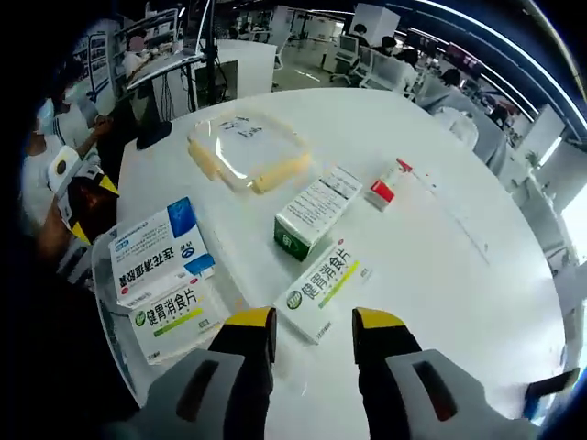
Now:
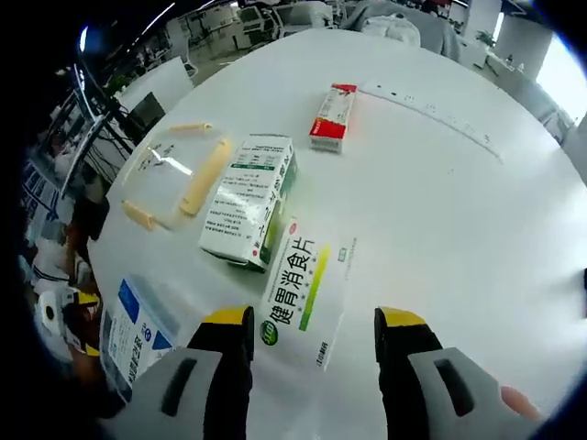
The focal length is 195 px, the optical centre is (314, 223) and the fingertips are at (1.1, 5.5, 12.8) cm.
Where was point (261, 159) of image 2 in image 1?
[340, 188]
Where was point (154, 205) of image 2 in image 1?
[226, 164]
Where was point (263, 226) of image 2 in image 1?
[325, 230]
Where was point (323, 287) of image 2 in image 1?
[345, 286]
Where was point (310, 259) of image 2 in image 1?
[344, 265]
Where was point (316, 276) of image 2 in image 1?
[343, 277]
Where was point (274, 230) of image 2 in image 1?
[322, 238]
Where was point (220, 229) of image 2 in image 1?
[299, 215]
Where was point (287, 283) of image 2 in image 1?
[323, 273]
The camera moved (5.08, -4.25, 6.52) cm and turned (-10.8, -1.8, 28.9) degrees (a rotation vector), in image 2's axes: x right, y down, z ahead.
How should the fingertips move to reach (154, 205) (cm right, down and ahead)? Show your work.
Same point in image 1: (226, 164)
Lens distortion: too large to triangulate
Estimated depth ≈ 20.3 cm
Right of the camera ≈ -22.4 cm
Down from the camera ≈ -2.5 cm
From the fingertips = (right, down, depth) − fingertips = (-22.4, -2.5, 20.3) − (1.1, 5.5, 12.8) = (-23.5, -8.0, 7.5) cm
Between the fingers? no
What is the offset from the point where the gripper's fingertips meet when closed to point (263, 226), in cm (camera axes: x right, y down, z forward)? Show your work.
Same point in image 1: (325, 230)
Lens distortion: small
Corrected for the turn = (325, 230) rotated by (10.8, 1.8, -28.9) degrees = (324, 187)
Parallax in x = 324 − 263 = 61 px
Pixels from centre = 324 − 314 = 10 px
Depth = (focal length × move right − pixels from centre × move ahead) ÷ parallax = (195 × 5.08 − 10 × 6.52) ÷ 61 = (990.6 − 65.2) ÷ 61 = 925.4 ÷ 61 = 15.2 cm
Right of the camera = (x − centre x) × depth ÷ focal length = (263 − 314) × 15.2 ÷ 195 = -4.0 cm
Down from the camera = (y − centre y) × depth ÷ focal length = (226 − 223) × 15.2 ÷ 195 = 0.2 cm
From the fingertips = (right, down, depth) − fingertips = (-4.0, 0.2, 15.2) − (1.1, 5.5, 12.8) = (-5.1, -5.3, 2.4) cm
Between the fingers? no
